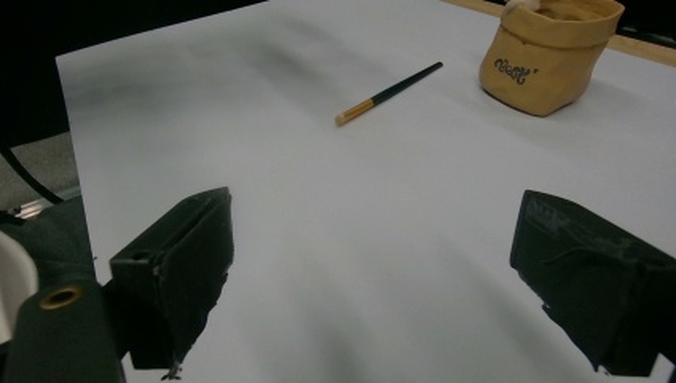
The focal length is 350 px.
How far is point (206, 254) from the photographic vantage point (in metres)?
0.08

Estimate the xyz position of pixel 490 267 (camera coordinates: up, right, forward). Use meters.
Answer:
(-0.042, 0.084, 0.191)

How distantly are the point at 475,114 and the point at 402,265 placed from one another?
0.17 metres

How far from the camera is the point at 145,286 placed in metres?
0.06

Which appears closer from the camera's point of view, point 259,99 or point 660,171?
point 660,171

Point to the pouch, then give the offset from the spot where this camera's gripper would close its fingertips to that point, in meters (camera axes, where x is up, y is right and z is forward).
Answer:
[549, 59], offset (0.104, 0.148, 0.143)

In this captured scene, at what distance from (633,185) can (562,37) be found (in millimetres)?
112

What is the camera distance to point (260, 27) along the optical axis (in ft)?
1.59

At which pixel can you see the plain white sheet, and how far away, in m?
[319,240], 0.214 m

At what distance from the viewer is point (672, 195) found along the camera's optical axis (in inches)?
8.53

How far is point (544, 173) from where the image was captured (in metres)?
0.24

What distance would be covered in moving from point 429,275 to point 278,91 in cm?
24.3

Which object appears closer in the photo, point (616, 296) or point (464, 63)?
point (616, 296)

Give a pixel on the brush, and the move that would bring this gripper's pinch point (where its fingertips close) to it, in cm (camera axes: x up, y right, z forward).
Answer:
(391, 94), offset (9.7, 4.2, 21.2)

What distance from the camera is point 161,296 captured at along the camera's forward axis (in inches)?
2.46

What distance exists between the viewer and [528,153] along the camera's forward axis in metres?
0.26

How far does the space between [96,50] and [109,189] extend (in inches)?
12.82

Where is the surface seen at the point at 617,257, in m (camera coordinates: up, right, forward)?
(-0.012, 0.050, 0.061)

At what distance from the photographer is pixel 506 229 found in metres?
0.21

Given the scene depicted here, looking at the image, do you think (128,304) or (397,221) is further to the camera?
(397,221)
